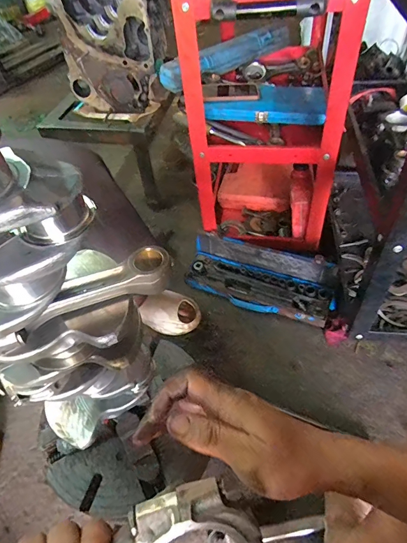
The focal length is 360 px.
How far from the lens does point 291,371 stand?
91.3 cm

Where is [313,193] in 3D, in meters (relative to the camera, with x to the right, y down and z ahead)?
(0.296, -0.210, 0.955)

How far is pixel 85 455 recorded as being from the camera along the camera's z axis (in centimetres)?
59.5

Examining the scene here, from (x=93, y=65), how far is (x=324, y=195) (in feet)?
2.67

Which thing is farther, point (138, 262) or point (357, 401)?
point (357, 401)

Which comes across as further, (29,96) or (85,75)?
(29,96)

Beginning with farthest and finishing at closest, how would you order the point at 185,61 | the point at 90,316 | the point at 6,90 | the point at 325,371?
1. the point at 6,90
2. the point at 325,371
3. the point at 185,61
4. the point at 90,316

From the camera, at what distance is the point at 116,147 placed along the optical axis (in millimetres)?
1214

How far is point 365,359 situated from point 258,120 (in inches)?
26.61

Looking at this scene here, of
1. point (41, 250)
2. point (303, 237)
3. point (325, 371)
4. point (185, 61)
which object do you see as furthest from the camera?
point (303, 237)

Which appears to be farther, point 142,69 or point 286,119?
point 142,69

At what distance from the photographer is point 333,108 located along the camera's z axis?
770mm

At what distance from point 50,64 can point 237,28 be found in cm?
168.7

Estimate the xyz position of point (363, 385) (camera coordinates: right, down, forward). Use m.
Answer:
(0.391, 0.278, 0.879)

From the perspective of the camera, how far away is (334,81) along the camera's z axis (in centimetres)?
72.4

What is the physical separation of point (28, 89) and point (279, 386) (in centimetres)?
249.7

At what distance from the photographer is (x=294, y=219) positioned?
104.1cm

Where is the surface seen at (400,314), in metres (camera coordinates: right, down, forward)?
(0.501, 0.110, 0.910)

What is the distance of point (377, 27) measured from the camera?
173.3cm

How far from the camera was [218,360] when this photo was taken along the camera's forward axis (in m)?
0.94

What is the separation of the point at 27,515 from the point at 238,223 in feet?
3.04

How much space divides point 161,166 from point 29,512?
1358 millimetres

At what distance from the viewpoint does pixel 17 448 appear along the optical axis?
2.733 feet
